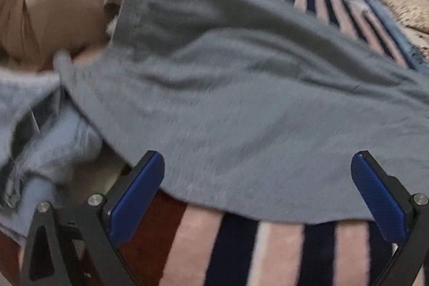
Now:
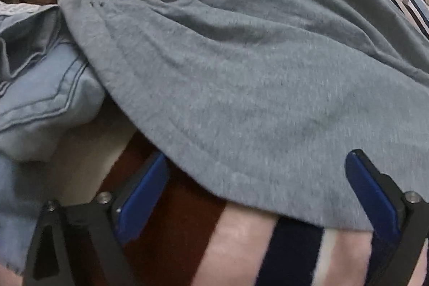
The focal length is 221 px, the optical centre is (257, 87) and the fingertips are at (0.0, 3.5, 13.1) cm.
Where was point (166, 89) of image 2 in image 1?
[141, 133]
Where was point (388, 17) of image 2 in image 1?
[323, 43]
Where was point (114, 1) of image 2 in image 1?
[98, 70]
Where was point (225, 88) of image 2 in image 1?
[184, 128]
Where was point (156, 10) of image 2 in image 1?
[130, 71]
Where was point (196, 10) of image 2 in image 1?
[160, 68]
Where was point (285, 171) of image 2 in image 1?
[227, 181]
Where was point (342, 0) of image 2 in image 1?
[279, 38]
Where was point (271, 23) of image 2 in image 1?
[218, 69]
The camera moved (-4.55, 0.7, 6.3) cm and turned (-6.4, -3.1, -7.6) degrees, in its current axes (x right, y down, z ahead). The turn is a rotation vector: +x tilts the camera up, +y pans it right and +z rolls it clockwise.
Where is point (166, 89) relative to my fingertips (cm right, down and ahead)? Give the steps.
In image 1: (141, 133)
Lens distortion: too large to triangulate
Depth ≈ 14.1 cm
Right of the camera ≈ -6.2 cm
Down from the camera ≈ 0.2 cm
From the fingertips = (right, down, depth) − fingertips = (-6.2, 0.2, 14.1) − (0.0, 3.5, 13.1) = (-6.2, -3.3, 1.0) cm
Between the fingers? no
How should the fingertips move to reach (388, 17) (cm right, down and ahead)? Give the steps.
In image 1: (323, 43)
Lens distortion: too large to triangulate
Depth ≈ 25.3 cm
Right of the camera ≈ 17.9 cm
Down from the camera ≈ -9.6 cm
From the fingertips = (right, down, depth) − fingertips = (17.9, -9.6, 25.3) − (0.0, 3.5, 13.1) = (17.9, -13.1, 12.2) cm
Between the fingers? no
